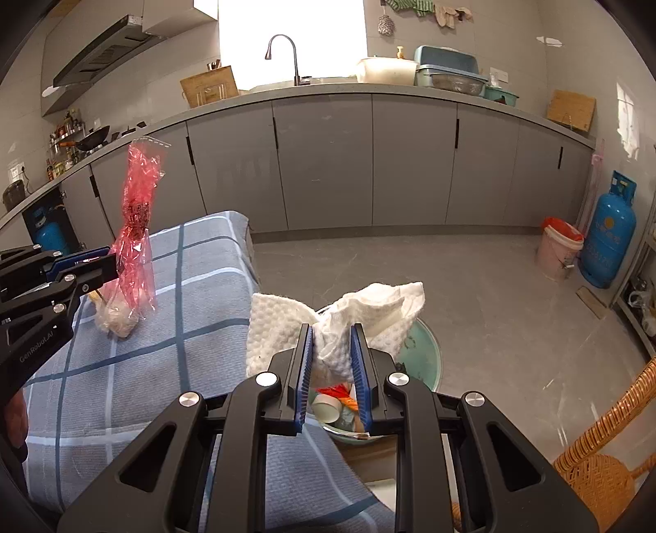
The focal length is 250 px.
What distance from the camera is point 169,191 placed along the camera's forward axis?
110.9cm

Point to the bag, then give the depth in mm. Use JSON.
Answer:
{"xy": [116, 320], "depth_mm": 215}

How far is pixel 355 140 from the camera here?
1.003 meters

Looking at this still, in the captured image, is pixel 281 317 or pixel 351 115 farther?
pixel 351 115

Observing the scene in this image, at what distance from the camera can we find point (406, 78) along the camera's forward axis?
838 millimetres

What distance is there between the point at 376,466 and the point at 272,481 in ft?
1.623

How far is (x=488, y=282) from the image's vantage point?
3.240ft

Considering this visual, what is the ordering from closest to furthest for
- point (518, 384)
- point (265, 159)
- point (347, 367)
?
point (347, 367)
point (518, 384)
point (265, 159)

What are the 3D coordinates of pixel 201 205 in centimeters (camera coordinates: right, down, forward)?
(-66.4, -33.2, 117.2)

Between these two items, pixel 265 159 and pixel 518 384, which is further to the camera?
pixel 265 159

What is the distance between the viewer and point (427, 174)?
3.571 feet

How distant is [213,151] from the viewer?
1.007 meters

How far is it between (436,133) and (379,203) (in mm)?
443

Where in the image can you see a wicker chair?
(607, 463)

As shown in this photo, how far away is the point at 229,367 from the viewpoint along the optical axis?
8.06 inches

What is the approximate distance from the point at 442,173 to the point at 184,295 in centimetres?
118.9

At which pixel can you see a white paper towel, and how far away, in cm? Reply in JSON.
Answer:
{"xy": [286, 324], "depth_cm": 12.6}

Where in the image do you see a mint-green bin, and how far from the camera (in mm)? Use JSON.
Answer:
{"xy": [426, 353], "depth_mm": 351}

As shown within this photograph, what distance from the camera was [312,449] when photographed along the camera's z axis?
0.170 meters

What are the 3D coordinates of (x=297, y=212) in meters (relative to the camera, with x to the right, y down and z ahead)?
(-0.153, -0.280, 1.214)

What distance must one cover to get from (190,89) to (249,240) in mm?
1333
